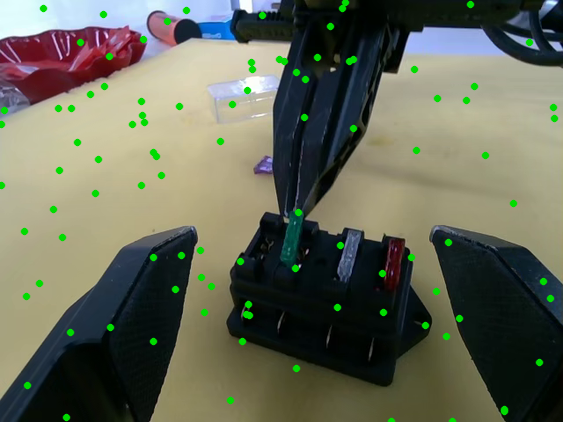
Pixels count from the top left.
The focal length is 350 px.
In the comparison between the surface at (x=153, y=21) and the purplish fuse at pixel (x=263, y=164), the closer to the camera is the purplish fuse at pixel (x=263, y=164).
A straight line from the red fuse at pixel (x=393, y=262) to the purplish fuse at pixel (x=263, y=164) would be 13 cm long.
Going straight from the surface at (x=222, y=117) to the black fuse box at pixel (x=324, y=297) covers 21 cm.
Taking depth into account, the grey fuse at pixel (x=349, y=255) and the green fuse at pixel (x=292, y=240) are 2 cm apart.
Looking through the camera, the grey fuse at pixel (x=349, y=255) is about 12 cm away.
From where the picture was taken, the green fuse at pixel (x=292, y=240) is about 13 cm away.
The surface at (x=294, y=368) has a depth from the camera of 13 cm.
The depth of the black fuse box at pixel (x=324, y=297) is 12 cm.
